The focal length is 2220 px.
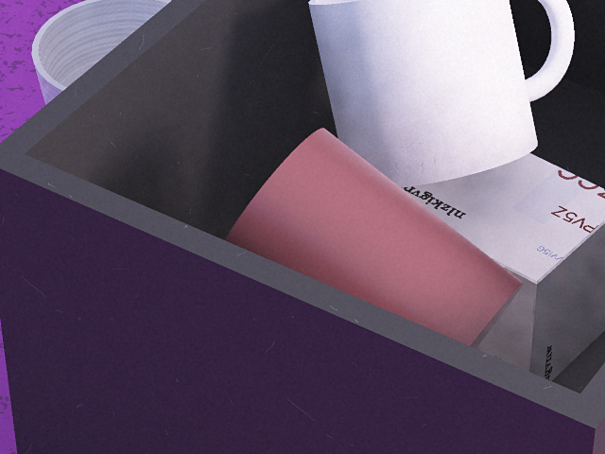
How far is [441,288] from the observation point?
2.726ft

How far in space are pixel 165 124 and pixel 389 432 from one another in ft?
0.65

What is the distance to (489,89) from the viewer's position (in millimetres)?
911

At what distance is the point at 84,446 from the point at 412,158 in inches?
7.05

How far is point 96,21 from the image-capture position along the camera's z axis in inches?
41.76

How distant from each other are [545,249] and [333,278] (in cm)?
14.2

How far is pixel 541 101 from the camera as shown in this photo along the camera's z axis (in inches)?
44.82

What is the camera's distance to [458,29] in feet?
2.96

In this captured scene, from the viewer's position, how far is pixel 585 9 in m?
1.12

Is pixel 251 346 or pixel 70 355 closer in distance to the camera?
pixel 251 346

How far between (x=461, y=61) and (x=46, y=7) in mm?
371

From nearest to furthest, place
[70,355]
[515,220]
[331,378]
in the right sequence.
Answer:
1. [331,378]
2. [70,355]
3. [515,220]

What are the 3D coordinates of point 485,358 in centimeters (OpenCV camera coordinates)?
(6.2, 4.5, 75.6)

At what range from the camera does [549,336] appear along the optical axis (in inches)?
37.80

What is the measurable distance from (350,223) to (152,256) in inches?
3.04

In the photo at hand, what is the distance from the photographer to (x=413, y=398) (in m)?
0.77

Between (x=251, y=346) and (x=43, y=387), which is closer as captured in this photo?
(x=251, y=346)

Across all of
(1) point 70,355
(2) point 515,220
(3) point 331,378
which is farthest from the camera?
(2) point 515,220

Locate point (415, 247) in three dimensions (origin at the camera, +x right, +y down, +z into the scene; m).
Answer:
(0.043, 0.008, 0.836)

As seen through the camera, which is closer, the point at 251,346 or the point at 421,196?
the point at 251,346

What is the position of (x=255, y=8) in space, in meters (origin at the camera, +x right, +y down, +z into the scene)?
(-0.020, -0.094, 0.957)

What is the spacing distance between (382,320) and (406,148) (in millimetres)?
155

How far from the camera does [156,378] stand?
0.85 m
